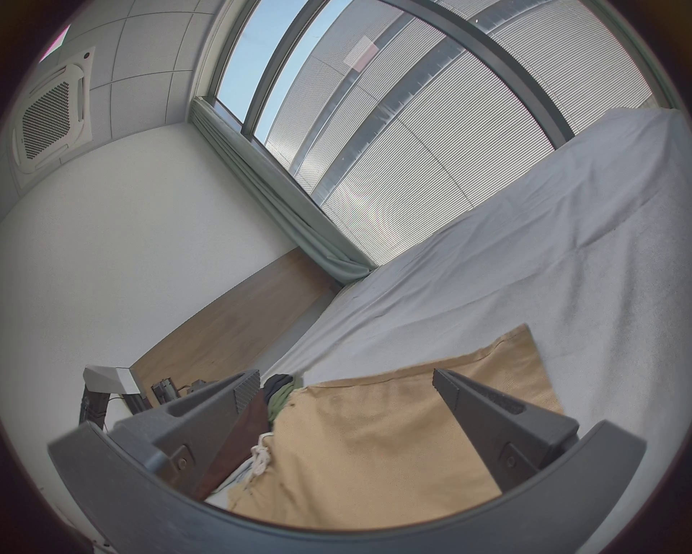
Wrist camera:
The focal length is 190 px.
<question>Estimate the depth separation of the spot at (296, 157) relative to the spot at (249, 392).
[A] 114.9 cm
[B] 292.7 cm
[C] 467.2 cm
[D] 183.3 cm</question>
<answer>A</answer>
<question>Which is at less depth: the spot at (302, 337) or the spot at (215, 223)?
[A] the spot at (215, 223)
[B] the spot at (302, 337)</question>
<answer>B</answer>
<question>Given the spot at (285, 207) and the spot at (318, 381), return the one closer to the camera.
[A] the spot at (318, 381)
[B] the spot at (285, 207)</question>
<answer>A</answer>
